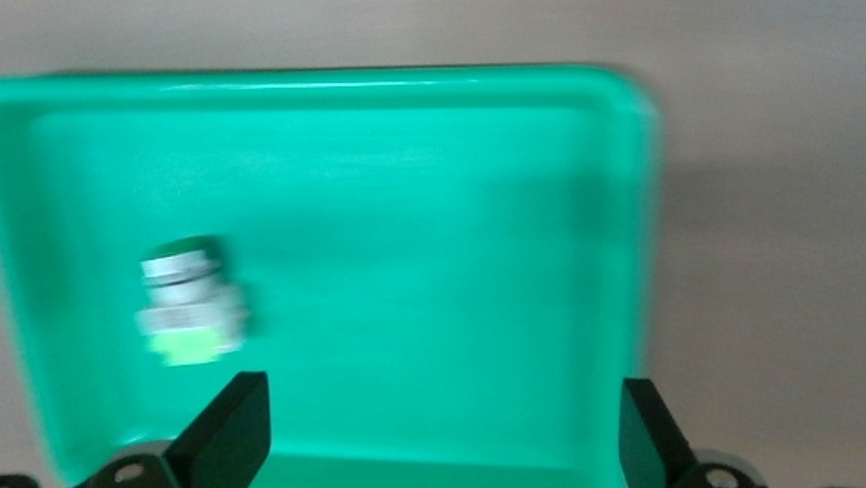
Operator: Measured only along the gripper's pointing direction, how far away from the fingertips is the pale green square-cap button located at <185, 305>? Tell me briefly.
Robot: Approximately 5.6 in.
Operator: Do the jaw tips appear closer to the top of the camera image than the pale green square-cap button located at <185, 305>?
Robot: No.
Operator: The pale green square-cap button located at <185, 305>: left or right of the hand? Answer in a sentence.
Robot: For the pale green square-cap button located at <185, 305>, it's left.
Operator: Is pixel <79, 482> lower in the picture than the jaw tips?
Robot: Yes.
